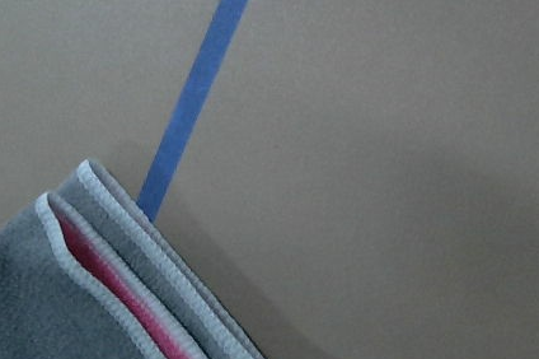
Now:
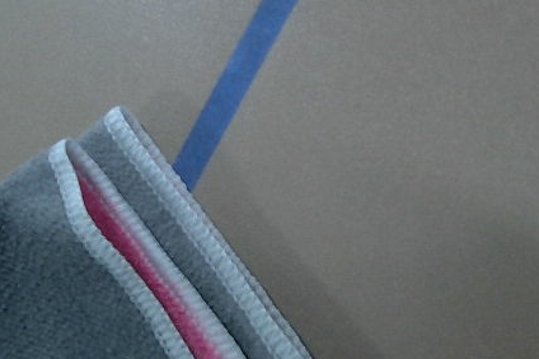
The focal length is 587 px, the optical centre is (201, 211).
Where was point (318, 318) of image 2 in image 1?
[257, 315]
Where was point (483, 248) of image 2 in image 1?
[374, 254]
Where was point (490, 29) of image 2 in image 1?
[368, 80]
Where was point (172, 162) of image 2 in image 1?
[135, 199]
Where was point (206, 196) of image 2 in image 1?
[164, 224]
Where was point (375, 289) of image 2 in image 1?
[297, 290]
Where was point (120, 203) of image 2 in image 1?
[96, 237]
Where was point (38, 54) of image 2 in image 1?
[20, 113]
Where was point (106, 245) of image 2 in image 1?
[86, 274]
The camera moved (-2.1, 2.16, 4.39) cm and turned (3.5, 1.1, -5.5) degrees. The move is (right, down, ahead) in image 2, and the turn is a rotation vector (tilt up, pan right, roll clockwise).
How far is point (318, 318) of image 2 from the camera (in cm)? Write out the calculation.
Same point in image 1: (257, 315)
Lens distortion: small
Corrected for the turn = (257, 315) rotated by (-3.5, -1.1, 5.5) degrees = (234, 357)
Parallax in x = 234 − 318 = -84 px
Pixels from centre = 234 − 201 = 33 px
Depth = (focal length × move right − pixels from centre × move ahead) ÷ parallax = (587 × (-2.1) − 33 × 4.39) ÷ (-84) = (-1232.7 − 144.87) ÷ (-84) = -1377.57 ÷ (-84) = 16.4 cm
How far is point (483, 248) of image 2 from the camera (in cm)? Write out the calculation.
Same point in image 1: (374, 254)
Lens distortion: small
Corrected for the turn = (374, 254) rotated by (-3.5, -1.1, 5.5) degrees = (356, 306)
Parallax in x = 356 − 483 = -127 px
Pixels from centre = 356 − 201 = 155 px
Depth = (focal length × move right − pixels from centre × move ahead) ÷ parallax = (587 × (-2.1) − 155 × 4.39) ÷ (-127) = (-1232.7 − 680.45) ÷ (-127) = -1913.15 ÷ (-127) = 15.1 cm
